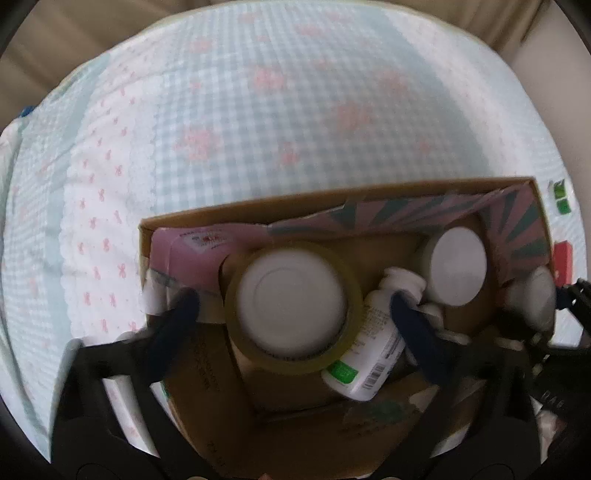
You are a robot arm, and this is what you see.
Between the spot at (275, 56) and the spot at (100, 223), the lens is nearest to the spot at (100, 223).
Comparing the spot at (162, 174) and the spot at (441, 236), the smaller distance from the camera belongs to the spot at (441, 236).
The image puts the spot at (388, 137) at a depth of 23.3 cm.
